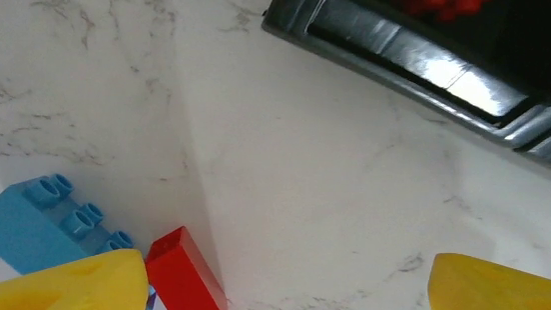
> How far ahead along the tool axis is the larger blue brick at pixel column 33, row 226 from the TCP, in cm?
2.9 cm
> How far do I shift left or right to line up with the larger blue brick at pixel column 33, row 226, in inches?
3.3 in left
